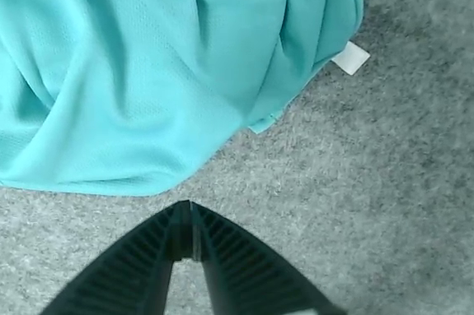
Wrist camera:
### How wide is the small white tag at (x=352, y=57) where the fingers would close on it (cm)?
1.1 cm.

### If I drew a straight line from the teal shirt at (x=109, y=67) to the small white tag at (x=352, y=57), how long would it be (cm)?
11.1 cm.

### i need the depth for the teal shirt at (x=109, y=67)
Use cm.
15.9 cm.

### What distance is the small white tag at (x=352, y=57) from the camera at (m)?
0.174 m.

